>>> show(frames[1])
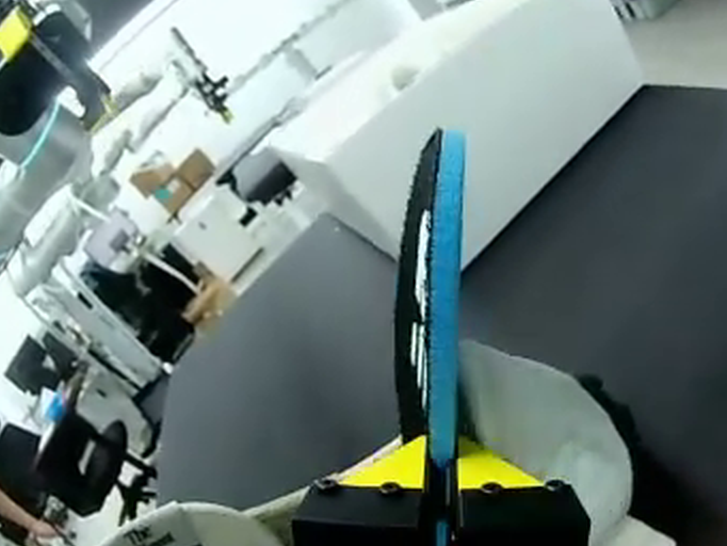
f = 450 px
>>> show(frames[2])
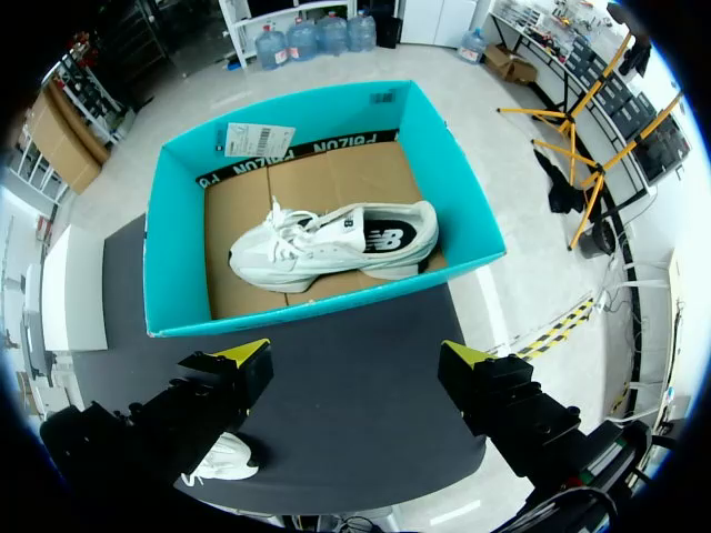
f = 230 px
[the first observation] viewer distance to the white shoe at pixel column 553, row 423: 0.12 metres
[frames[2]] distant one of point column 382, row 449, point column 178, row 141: point column 382, row 449
